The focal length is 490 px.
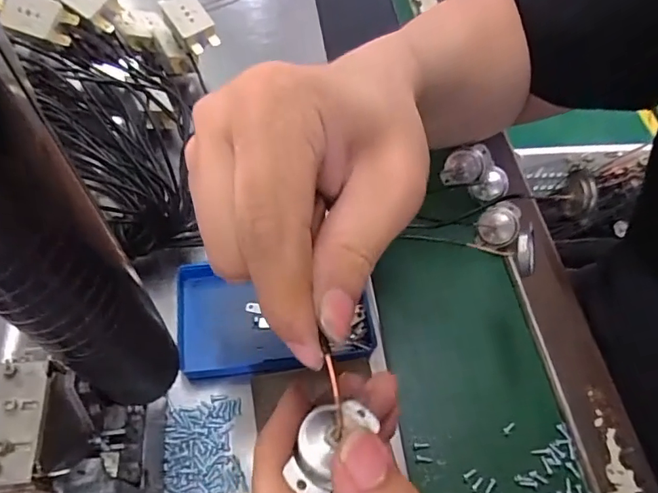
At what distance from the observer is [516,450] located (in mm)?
287

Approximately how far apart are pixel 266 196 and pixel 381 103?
60mm

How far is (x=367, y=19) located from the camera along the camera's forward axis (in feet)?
2.001

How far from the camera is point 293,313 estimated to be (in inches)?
5.33

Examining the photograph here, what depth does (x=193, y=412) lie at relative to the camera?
264 mm

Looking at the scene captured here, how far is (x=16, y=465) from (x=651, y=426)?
1.065 ft

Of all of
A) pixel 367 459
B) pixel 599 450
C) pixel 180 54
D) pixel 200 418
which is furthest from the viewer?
pixel 180 54

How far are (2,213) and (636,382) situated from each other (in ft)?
1.108

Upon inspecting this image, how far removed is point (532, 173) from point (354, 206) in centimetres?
110.5

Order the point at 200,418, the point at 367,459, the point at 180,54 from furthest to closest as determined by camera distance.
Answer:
the point at 180,54 → the point at 200,418 → the point at 367,459

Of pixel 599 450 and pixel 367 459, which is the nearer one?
pixel 367 459

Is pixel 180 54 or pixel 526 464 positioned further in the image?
pixel 180 54

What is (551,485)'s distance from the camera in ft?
0.909

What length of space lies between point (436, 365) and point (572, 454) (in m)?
0.087

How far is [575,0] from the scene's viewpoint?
31.1 cm

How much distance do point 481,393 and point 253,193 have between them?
230 millimetres

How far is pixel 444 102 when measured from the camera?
0.275 metres

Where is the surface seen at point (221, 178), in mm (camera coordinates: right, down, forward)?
(-33, -21, 149)

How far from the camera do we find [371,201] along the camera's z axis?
15.9cm

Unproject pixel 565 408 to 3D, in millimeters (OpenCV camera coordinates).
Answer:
(140, 98, 302)

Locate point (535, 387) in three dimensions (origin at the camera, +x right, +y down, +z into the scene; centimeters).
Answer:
(12.6, 8.8, 30.9)

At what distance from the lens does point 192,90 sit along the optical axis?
43.9cm

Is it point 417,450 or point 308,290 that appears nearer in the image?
point 308,290
